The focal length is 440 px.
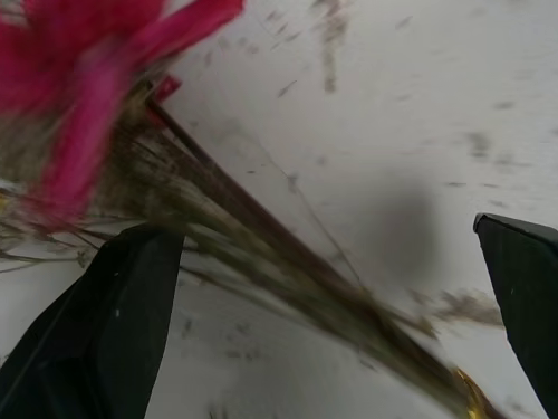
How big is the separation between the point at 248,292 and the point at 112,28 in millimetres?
72

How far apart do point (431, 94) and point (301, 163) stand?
0.144 ft

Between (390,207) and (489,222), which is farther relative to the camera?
(390,207)

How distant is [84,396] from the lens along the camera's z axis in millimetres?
64

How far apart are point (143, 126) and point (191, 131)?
13 millimetres

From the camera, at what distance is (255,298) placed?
11.7 centimetres

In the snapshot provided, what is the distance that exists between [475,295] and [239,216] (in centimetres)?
6.7

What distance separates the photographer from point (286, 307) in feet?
0.38

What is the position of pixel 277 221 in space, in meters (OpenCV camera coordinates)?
(0.000, 0.003, 0.121)

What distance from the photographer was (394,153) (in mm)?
124

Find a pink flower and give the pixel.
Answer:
(77, 62)

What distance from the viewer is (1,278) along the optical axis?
0.12 m

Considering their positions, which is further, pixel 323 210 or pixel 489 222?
pixel 323 210

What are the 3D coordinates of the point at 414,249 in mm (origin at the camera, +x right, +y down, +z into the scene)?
(37, 11, 119)

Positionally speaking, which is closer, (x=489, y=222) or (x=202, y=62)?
(x=489, y=222)

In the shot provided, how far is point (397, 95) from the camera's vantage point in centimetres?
12.8

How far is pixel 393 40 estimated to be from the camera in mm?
131

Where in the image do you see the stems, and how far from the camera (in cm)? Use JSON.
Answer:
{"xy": [299, 275], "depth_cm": 11.8}

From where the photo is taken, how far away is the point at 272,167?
0.12m
